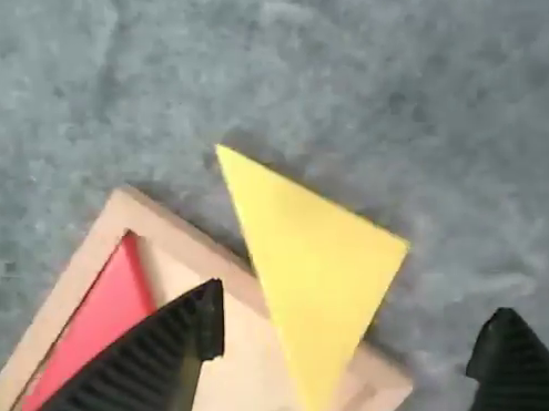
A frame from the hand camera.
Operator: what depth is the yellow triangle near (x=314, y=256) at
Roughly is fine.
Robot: 18 centimetres.
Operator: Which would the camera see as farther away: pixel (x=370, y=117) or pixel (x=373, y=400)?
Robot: Pixel (x=373, y=400).
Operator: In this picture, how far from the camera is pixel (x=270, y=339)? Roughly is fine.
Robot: 19 centimetres.
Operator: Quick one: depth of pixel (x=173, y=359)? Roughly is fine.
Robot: 10 centimetres.
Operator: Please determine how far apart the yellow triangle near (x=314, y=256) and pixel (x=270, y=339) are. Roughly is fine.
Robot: 4 centimetres.
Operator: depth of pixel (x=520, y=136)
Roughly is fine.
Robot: 17 centimetres.
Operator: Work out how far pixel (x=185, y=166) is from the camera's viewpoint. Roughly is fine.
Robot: 17 centimetres.
